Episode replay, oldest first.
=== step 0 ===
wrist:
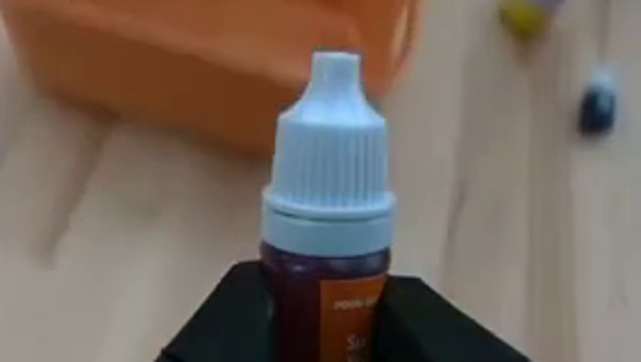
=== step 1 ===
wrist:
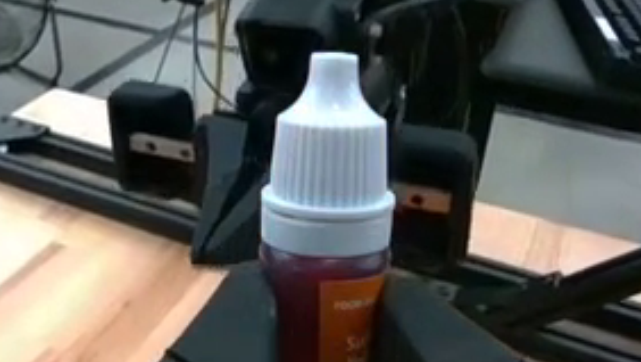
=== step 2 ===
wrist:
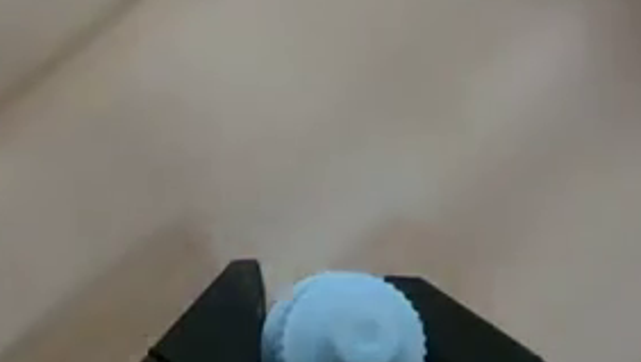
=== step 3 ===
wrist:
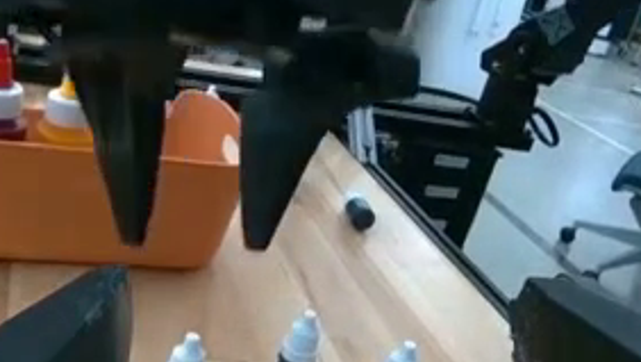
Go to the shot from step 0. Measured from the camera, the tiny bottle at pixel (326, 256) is 94 mm away.
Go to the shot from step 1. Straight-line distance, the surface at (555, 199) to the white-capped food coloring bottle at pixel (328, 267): 2324 mm.
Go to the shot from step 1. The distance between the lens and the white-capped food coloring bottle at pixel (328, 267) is 93 mm.
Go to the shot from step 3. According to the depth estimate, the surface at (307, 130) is 293 mm from the camera.
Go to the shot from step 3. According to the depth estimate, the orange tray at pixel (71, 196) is 413 mm from the camera.
